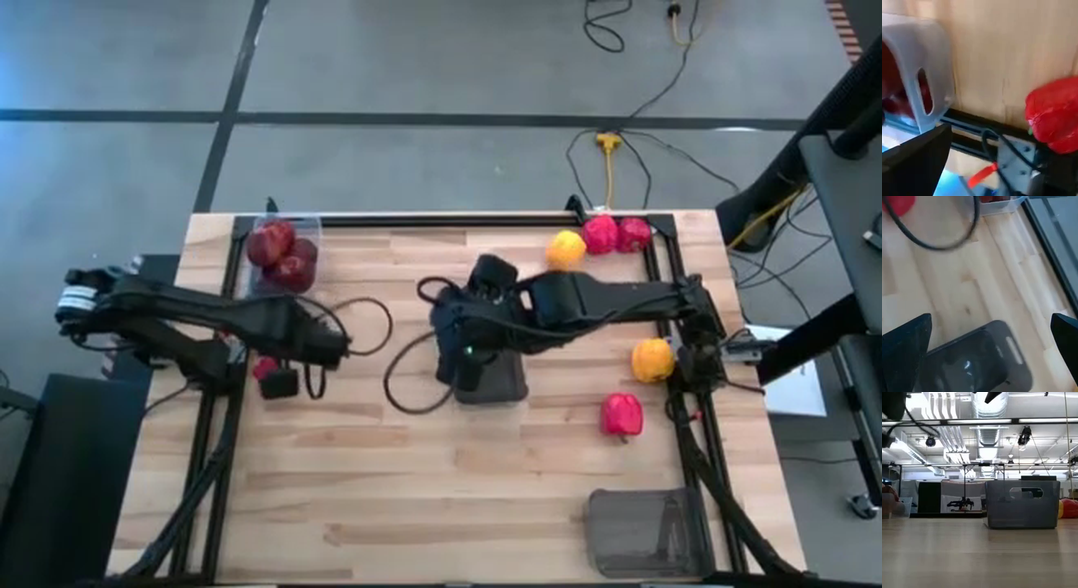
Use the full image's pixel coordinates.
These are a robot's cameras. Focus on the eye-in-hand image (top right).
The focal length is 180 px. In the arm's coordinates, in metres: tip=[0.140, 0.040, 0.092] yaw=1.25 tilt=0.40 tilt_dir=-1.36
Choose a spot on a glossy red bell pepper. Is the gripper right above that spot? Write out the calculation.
Glossy red bell pepper: pixel (1067, 111)
Where the gripper would land: (1046, 69)
Offset right in the picture ≈ 0.028 m
Offset up in the picture ≈ -0.018 m
Picture right, in the arm's axes = (cos(yaw), sin(yaw)) = (cos(1.25), sin(1.25)) = (0.315, 0.949)
Picture up, in the arm's axes = (-sin(yaw), cos(yaw)) = (-0.949, 0.315)
Move = offset right · picture right + offset up · picture up = 0.028 · (0.315, 0.949) + (-0.018) · (-0.949, 0.315) = (0.026, 0.021) m
Goal = tip + move = (0.140, 0.040) + (0.026, 0.021) = (0.166, 0.061) m
Distance to move = √(0.026² + 0.021²) = 0.033 m
Lined up (within 0.02 m)? 0.033 ≥ 0.02, so no
